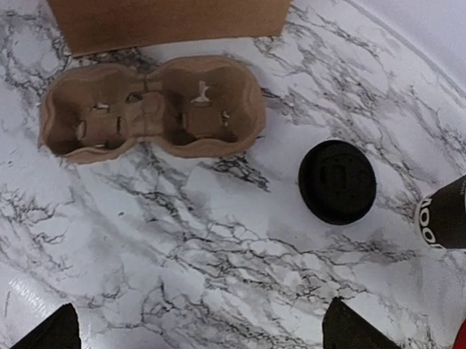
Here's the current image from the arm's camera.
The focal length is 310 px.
Operator: If you scanned the image starting at its left edge, which would you reach last, the black lid or the cup?
Robot: The cup.
Operator: If the cup is going to bump into the black lid by moving sideways, it has to move which way in the picture, right or left?
Robot: Left.
